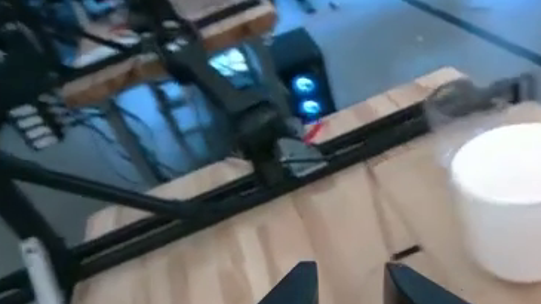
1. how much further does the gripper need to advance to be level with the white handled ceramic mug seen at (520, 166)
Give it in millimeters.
The white handled ceramic mug seen at (520, 166) is 219 millimeters ahead.
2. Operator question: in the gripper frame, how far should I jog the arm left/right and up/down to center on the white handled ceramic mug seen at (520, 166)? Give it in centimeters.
In the end effector's frame, pointing the fingers straight at the white handled ceramic mug seen at (520, 166) calls for a shift of 13 centimeters to the right and 4 centimeters down.
